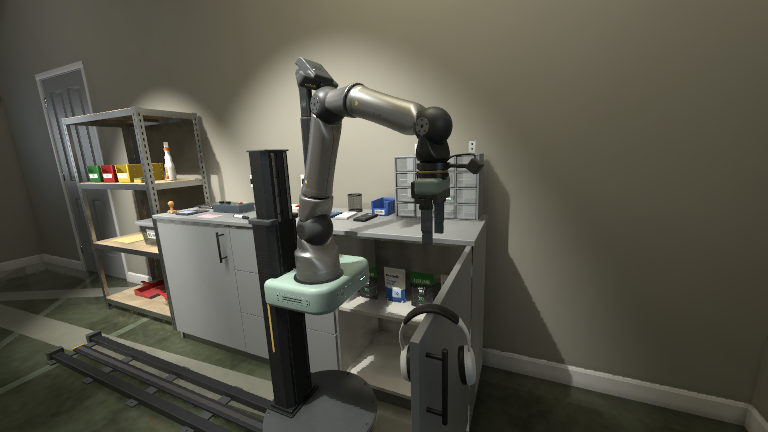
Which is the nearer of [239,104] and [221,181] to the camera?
[239,104]

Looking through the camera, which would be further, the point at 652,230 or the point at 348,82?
the point at 348,82

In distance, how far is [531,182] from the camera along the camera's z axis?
1.438m

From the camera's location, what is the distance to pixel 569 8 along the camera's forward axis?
4.116 feet

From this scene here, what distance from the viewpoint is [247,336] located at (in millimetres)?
1747

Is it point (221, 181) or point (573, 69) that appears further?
point (221, 181)

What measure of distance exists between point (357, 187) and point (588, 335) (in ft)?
4.585

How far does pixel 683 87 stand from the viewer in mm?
1163

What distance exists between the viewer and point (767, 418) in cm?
118.6

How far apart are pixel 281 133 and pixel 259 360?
138.3cm

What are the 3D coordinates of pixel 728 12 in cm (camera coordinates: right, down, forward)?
(120.6, -71.3, 107.8)

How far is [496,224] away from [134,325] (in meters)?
2.605

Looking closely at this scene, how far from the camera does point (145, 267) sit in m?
2.937

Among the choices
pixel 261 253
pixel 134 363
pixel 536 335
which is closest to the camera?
pixel 261 253

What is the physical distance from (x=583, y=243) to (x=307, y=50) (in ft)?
5.803

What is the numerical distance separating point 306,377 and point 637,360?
1.474m

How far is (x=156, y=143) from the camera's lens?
2.502 m

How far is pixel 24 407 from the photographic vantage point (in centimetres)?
152.6

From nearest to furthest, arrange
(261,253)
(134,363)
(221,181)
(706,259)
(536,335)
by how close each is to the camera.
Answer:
(261,253) < (706,259) < (536,335) < (134,363) < (221,181)

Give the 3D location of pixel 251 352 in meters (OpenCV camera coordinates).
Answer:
(-0.757, 0.780, 1.760)

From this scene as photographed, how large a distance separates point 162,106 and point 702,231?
3324 mm

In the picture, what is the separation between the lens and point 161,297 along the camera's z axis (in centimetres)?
246.8

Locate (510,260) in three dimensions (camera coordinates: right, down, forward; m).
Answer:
(0.636, 0.224, 1.547)
